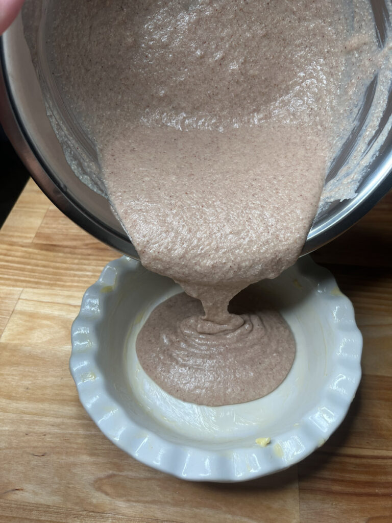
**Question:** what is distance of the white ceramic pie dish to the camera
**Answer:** Depth: 27 inches.

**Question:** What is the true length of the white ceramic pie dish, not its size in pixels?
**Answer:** That's around 10 inches.

